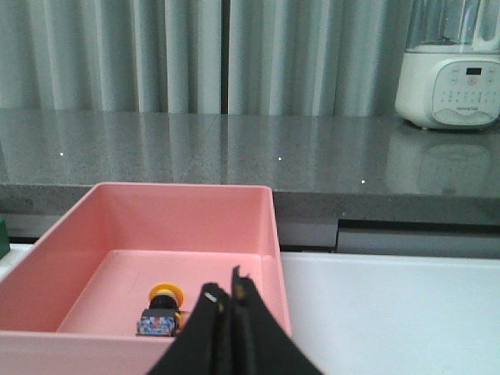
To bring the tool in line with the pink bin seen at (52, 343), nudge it left.
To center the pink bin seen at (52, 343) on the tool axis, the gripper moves 120 millimetres left and 126 millimetres down.
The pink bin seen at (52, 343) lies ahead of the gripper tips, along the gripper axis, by 141 millimetres.
